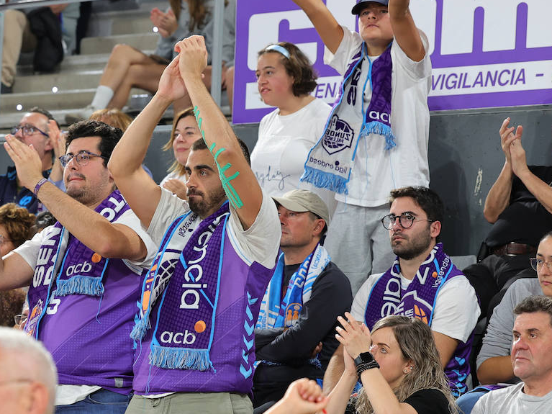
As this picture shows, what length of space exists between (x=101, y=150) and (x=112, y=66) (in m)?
6.82

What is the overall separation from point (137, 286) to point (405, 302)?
166 centimetres

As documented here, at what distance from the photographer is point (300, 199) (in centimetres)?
1070

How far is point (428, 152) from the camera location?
13437 mm

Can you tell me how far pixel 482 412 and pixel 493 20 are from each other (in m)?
4.11

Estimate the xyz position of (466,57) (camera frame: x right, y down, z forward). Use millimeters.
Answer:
(990, -774, 12901)

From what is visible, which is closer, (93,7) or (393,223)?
(393,223)

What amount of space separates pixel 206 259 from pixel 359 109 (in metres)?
3.85

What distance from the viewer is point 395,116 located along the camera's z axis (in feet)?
39.2

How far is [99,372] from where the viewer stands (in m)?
8.79

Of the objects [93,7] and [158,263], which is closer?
[158,263]

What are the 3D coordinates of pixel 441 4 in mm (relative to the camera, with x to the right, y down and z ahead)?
(868, -1061, 13028)

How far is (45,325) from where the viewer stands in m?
8.98

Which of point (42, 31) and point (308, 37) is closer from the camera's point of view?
point (308, 37)

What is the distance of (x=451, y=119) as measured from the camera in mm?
13205

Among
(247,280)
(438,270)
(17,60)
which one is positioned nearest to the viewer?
(247,280)

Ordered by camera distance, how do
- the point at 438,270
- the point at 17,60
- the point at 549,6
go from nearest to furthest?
the point at 438,270 < the point at 549,6 < the point at 17,60

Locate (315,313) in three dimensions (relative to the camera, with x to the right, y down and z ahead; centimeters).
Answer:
(16, 43, 1010)

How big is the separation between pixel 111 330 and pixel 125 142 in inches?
30.5

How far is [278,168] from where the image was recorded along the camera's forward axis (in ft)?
39.8

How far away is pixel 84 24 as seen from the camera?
18.7 metres

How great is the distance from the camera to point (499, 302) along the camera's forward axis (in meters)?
10.8

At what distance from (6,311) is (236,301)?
3614 millimetres
